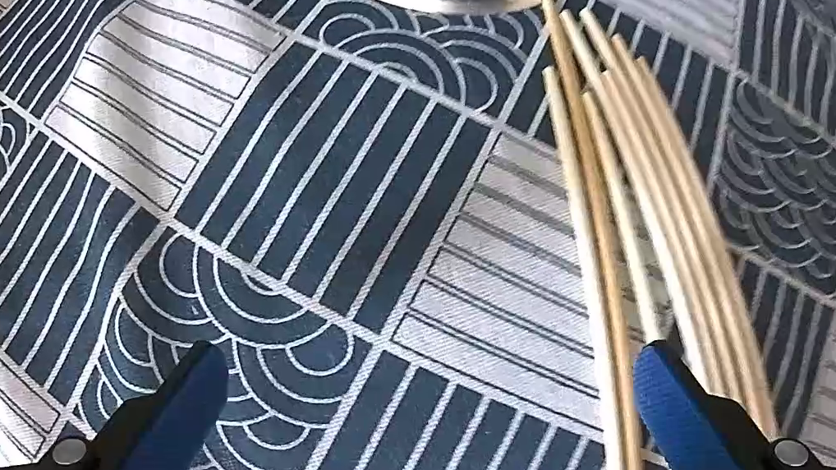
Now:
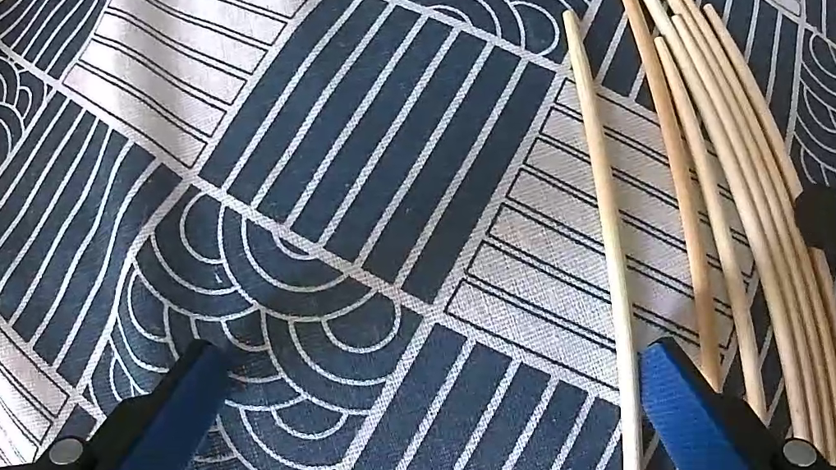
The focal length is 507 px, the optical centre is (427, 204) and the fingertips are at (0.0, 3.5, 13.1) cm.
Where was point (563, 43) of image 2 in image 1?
[500, 99]
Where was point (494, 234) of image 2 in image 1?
[433, 274]
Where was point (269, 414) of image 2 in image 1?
[241, 429]
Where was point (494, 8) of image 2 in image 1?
[439, 66]
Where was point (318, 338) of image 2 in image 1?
[282, 363]
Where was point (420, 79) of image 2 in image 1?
[369, 133]
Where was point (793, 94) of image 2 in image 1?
[718, 140]
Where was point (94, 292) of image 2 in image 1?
[82, 320]
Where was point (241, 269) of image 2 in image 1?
[213, 302]
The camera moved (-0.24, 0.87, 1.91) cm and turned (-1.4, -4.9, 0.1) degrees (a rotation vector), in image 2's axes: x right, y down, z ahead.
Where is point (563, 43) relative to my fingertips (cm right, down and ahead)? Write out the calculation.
Match in image 1: (500, 99)
Lens distortion: too large to triangulate
Depth ≈ 13.9 cm
Right of the camera ≈ 4.0 cm
Down from the camera ≈ -4.7 cm
Offset = (right, down, depth) − fingertips = (4.0, -4.7, 13.9) − (0.0, 3.5, 13.1) = (4.0, -8.2, 0.8) cm
Is that point where the fingertips would close? no
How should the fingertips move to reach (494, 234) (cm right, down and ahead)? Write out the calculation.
Match in image 1: (433, 274)
Lens distortion: small
Corrected for the turn = (433, 274) rotated by (1.4, 4.9, -0.1) degrees = (477, 262)
Parallax in y = 262 − 234 = 28 px
Pixels from centre = 262 − 204 = 58 px
Depth = (focal length × move down − pixels from centre × move ahead) / parallax = (507 × 0.87 − 58 × 1.91) / 28 = (441.09 − 110.78) / 28 = 330.31 / 28 = 11.8 cm
Right of the camera = (x − centre x) × depth / focal length = (494 − 427) × 11.8 / 507 = 1.6 cm
Down from the camera = (y − centre y) × depth / focal length = (234 − 204) × 11.8 / 507 = 0.7 cm
Offset = (right, down, depth) − fingertips = (1.6, 0.7, 11.8) − (0.0, 3.5, 13.1) = (1.6, -2.8, -1.3) cm
Is that point where the fingertips would close? no
